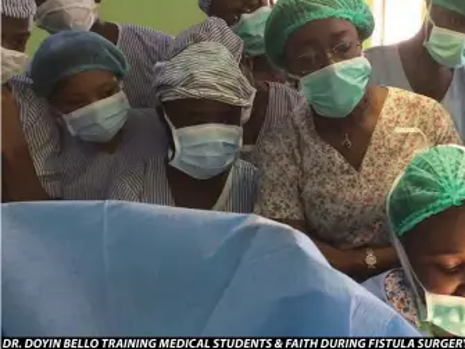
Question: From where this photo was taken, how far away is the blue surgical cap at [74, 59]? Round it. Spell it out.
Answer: two hundred fourteen centimetres

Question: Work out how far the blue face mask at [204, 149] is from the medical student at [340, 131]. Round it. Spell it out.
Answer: twenty-seven centimetres

